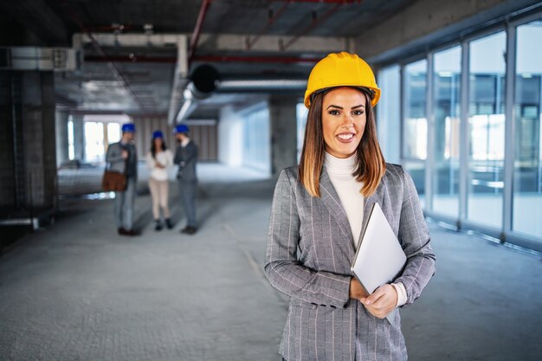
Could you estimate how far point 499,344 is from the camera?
3.40 metres

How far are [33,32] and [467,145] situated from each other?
25.9ft

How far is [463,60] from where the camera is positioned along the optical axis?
7582 millimetres

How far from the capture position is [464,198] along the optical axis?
766 cm

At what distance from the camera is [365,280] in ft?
4.13

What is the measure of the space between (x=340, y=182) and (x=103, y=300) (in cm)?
361

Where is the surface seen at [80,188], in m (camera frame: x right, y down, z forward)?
(-5.92, 0.24, 14.76)

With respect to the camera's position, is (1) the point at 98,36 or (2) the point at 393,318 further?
(1) the point at 98,36

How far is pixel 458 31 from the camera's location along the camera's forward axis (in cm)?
755

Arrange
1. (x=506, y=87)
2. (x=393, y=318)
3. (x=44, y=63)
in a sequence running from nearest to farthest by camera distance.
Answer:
(x=393, y=318) → (x=506, y=87) → (x=44, y=63)

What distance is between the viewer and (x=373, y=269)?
1.29 meters

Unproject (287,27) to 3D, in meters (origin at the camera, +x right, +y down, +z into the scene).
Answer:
(0.35, -3.14, 9.70)

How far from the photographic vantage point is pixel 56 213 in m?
9.23

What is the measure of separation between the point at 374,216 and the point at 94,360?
2.63 meters

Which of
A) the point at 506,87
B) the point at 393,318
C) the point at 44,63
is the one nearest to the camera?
the point at 393,318

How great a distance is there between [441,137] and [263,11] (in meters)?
3.97

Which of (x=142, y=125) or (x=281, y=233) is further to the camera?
(x=142, y=125)

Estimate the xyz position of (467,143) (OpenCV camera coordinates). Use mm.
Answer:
(3175, -600, 7637)

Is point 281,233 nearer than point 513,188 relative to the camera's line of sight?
Yes

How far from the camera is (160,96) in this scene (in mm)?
21781

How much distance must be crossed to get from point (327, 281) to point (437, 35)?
7.42 metres

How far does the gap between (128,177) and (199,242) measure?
1.51 m

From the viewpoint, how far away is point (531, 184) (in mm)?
6387
